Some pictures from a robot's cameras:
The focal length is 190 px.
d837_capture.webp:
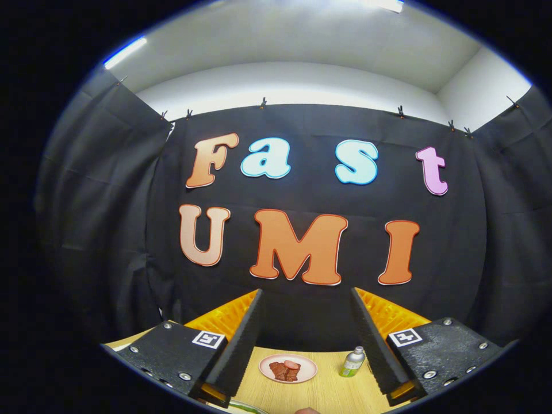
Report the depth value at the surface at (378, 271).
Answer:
60.2 cm
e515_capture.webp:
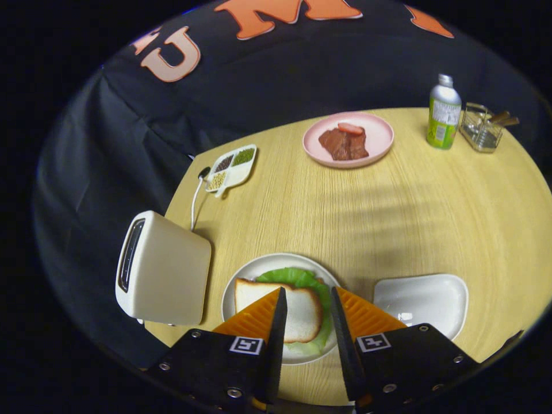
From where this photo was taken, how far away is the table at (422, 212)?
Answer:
22.2 cm
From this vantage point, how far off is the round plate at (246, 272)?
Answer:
28.9 cm
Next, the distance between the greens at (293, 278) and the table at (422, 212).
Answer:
22.5 cm
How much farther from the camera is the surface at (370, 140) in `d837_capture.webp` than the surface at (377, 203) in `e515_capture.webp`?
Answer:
46.1 cm
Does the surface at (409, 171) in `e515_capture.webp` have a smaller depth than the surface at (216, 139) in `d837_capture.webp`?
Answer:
Yes
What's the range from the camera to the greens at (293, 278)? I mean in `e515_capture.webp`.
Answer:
24.7 cm
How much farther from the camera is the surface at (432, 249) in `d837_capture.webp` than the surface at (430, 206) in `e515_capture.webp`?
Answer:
34.3 cm
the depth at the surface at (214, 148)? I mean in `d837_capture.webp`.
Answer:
92.8 cm
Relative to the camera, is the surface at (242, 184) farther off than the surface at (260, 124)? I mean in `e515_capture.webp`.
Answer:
No
